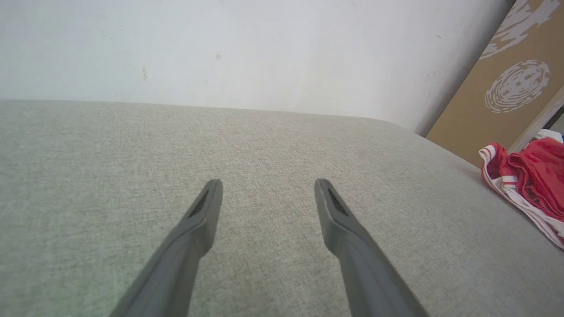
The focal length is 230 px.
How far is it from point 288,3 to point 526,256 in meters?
0.519

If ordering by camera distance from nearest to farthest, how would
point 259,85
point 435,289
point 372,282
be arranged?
point 372,282, point 435,289, point 259,85

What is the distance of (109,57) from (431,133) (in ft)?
3.409

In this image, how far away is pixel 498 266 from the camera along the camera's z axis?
17.4cm

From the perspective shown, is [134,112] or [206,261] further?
[134,112]

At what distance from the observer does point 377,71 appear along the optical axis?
671mm

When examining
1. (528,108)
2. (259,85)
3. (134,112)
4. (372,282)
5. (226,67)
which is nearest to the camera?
(372,282)

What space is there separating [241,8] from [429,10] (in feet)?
1.784

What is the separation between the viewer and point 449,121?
0.861 metres

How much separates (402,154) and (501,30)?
2.564 ft

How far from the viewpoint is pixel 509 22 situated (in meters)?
0.704

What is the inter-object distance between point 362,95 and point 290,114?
43.5 cm

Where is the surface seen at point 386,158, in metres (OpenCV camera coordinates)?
(0.137, 0.001, 0.299)

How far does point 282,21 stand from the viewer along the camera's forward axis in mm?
466

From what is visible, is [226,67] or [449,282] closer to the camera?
[449,282]

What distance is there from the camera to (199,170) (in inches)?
6.29

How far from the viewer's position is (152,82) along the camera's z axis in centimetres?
41.3

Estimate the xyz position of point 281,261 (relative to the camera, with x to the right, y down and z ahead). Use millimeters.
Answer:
(0, 53, 114)

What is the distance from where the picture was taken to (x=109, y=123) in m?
0.185

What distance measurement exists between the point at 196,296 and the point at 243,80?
0.468m

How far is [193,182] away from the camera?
5.80 inches

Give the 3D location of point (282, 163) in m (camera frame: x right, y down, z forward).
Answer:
(0.000, 0.004, 0.203)

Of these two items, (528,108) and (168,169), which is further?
(528,108)
